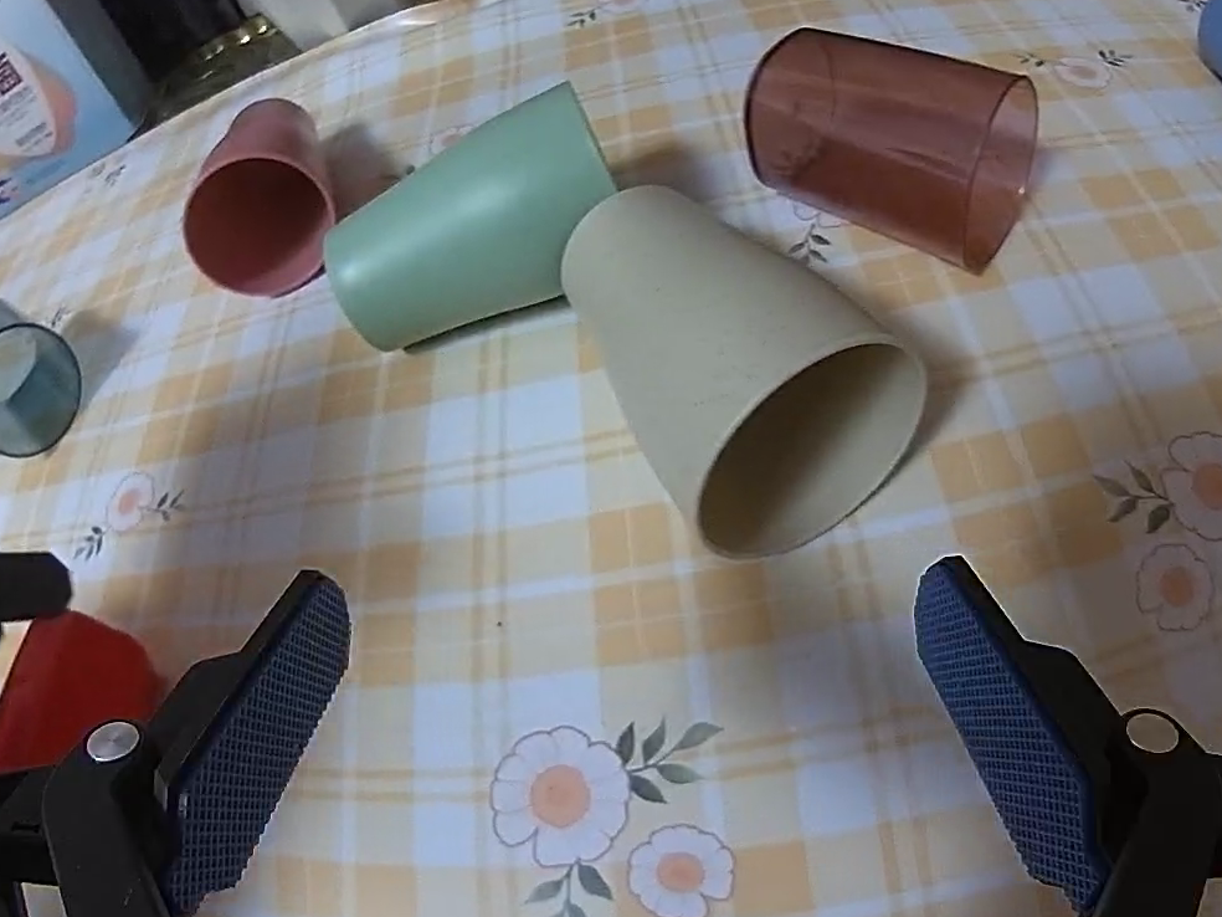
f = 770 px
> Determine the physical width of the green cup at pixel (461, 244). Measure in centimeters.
Approximately 6.1 cm.
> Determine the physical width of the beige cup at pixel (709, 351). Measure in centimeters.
Approximately 6.1 cm.
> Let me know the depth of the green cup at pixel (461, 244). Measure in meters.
The green cup at pixel (461, 244) sits about 0.250 m away.
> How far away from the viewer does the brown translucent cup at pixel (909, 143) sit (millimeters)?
It's roughly 226 mm from the lens.
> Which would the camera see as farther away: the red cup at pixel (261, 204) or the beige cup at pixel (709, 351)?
I'd go with the red cup.
